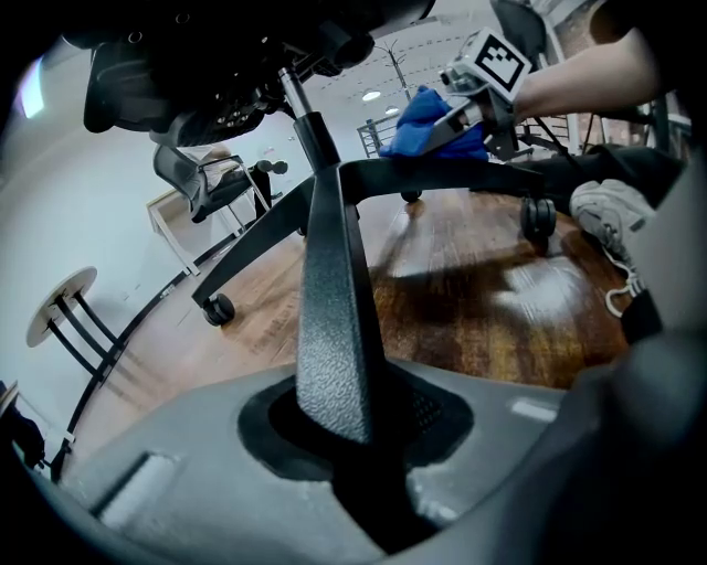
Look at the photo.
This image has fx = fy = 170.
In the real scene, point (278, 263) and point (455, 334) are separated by 18.7 in, point to point.
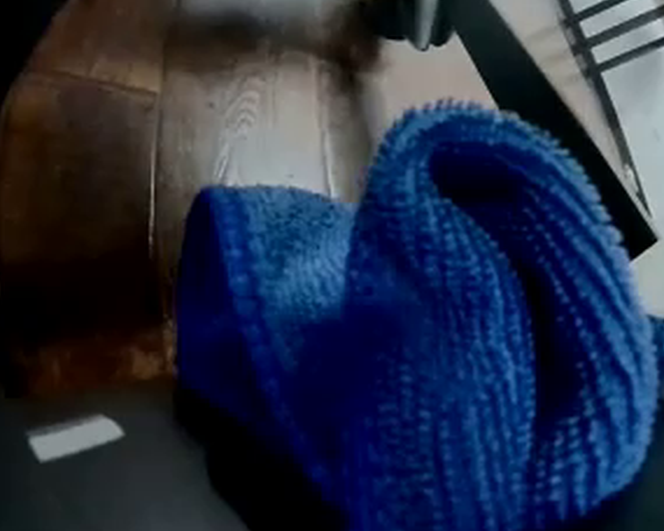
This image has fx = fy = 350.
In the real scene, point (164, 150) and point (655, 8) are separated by 101.2 in, point to point.
